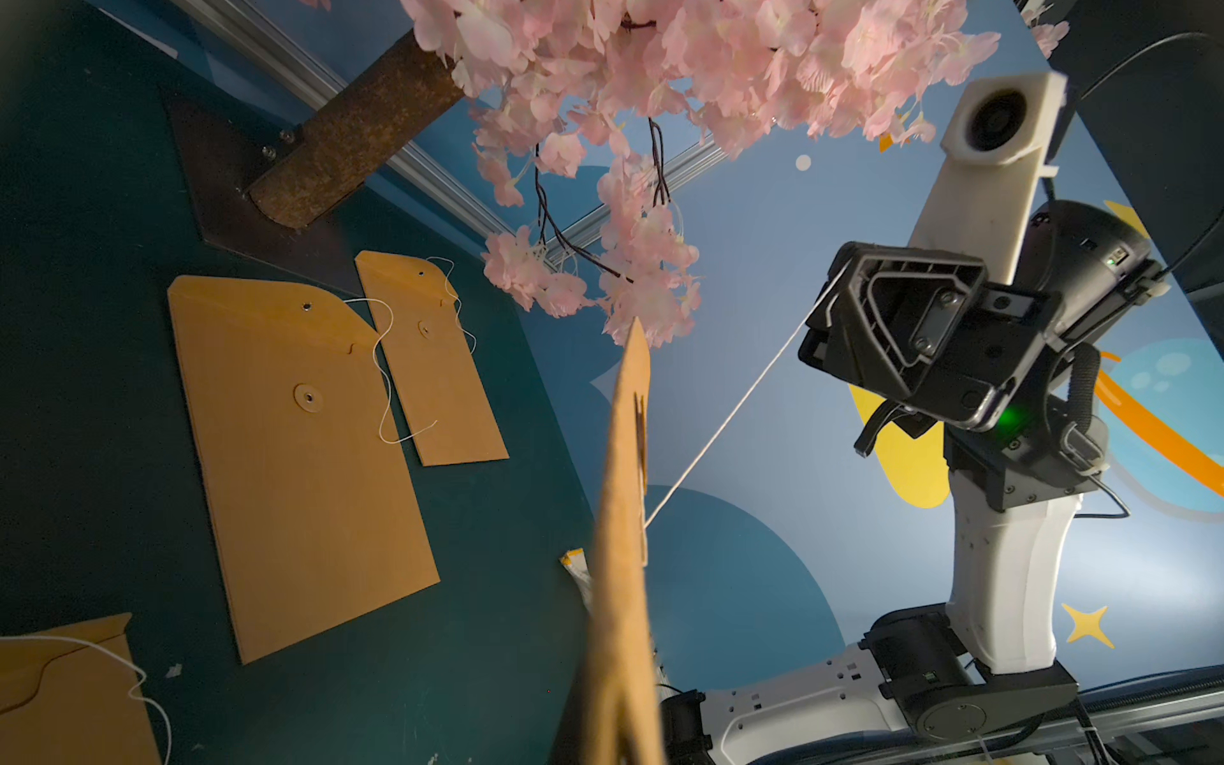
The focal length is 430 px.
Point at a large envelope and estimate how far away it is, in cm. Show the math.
Location: (308, 487)
Endpoints: (260, 281), (340, 622)
Size in pixels = sqrt((340 - 260)^2 + (622 - 281)^2) = 350 px
Real size: about 24.1 cm
Distance = focal length * real size / size in pixels = 430 * 24.1 / 350 = 29.6 cm
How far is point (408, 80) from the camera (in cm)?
32.2
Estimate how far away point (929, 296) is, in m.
0.18
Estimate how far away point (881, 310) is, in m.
0.18
